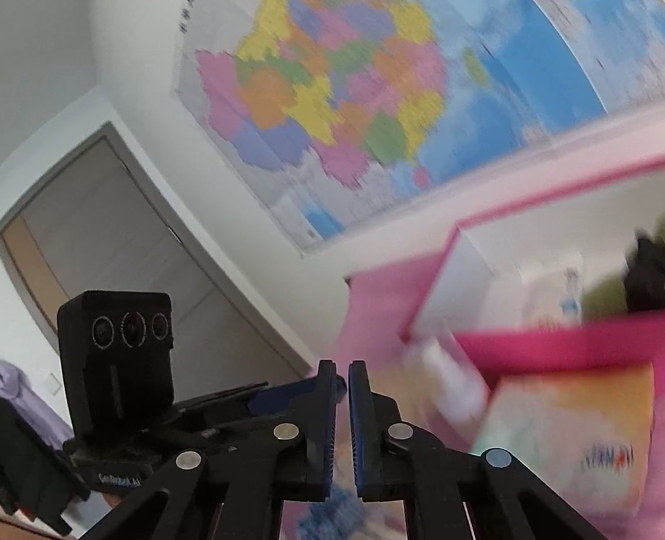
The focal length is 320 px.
Input: What's the range from the camera to the pink box at (597, 344)? Use meters.
Output: Around 0.14 m
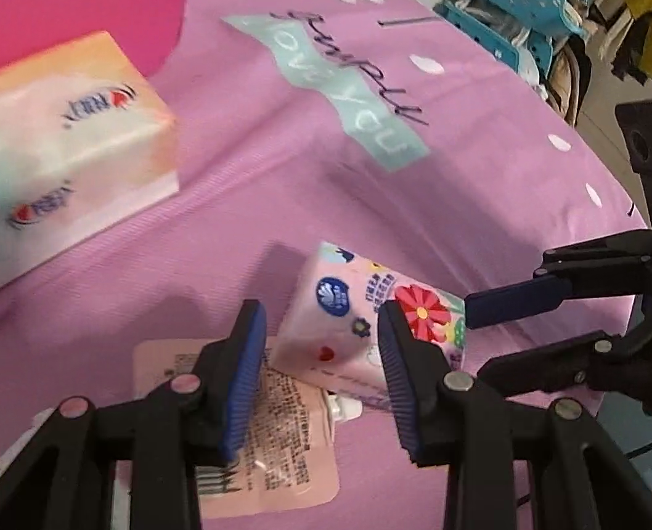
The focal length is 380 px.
Input: What's the range from the camera to the flat pink pouch at (274, 445)? Use meters.
Output: Around 0.12 m
